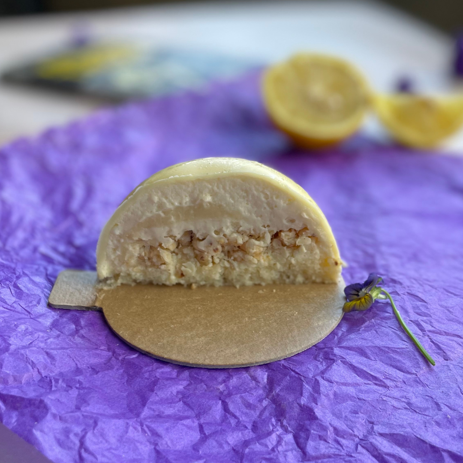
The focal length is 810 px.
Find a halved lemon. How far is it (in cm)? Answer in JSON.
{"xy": [315, 98], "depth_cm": 38.5}
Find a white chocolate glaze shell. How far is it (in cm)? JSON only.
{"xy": [217, 229], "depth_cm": 26.9}
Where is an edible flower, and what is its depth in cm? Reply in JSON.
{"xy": [368, 299], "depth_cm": 26.6}
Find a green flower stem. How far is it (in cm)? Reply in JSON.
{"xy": [409, 331], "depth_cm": 25.8}
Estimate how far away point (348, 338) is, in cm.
25.9
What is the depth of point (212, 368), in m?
0.247
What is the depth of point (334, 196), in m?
0.354
